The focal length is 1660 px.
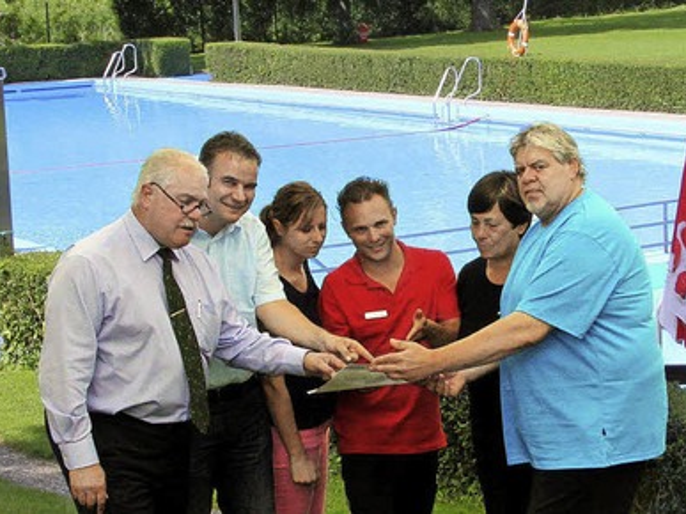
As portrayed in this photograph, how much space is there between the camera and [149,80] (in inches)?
1449

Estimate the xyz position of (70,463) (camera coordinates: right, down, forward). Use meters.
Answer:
(-0.69, 0.52, 4.22)

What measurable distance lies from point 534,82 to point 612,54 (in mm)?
7877

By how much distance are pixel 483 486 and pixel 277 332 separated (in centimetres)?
87

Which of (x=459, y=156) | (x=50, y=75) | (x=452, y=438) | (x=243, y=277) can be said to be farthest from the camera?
(x=50, y=75)

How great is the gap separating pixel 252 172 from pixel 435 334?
0.78 m

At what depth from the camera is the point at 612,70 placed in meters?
25.6

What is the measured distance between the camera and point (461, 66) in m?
28.9

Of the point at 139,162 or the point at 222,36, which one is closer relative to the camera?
the point at 139,162

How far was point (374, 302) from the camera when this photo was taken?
16.8 feet

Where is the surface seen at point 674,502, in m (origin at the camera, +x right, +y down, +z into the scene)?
(1.10, 0.81, 5.51)

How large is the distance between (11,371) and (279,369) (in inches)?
230

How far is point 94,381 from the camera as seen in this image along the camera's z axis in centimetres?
433

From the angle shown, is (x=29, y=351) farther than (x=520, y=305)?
Yes

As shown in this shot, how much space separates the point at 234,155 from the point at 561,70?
22.6m

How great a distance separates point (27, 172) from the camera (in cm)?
2376

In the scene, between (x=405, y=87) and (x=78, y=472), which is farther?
(x=405, y=87)

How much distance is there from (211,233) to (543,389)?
1136mm

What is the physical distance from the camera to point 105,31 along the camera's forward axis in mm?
45626

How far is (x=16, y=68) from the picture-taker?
3804cm

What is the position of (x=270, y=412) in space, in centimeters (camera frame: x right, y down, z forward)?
(-22, 47, 502)

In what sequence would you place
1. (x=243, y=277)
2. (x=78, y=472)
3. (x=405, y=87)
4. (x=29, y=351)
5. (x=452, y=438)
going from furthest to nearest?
(x=405, y=87) > (x=29, y=351) > (x=452, y=438) > (x=243, y=277) > (x=78, y=472)

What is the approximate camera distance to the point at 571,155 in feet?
14.3
